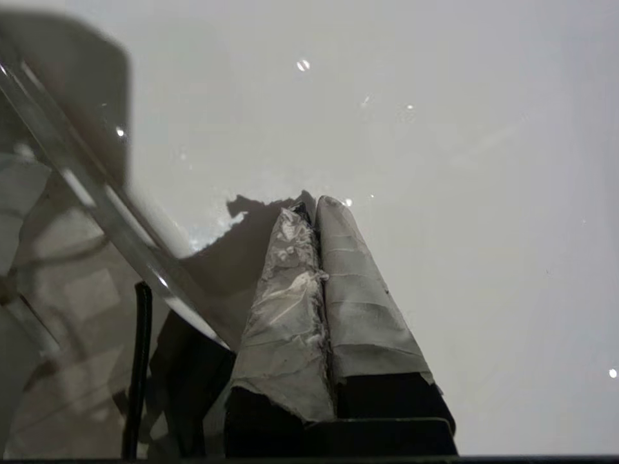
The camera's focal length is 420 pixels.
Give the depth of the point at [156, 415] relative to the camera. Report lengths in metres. About 0.735 m.
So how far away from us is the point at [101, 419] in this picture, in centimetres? 67.8 cm from the camera.
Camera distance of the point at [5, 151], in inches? 20.4 in, roughly.
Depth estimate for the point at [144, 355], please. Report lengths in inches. About 27.0 in.
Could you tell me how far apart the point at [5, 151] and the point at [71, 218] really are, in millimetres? Straight line: 119 mm.
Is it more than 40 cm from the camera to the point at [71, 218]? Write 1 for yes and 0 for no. 1
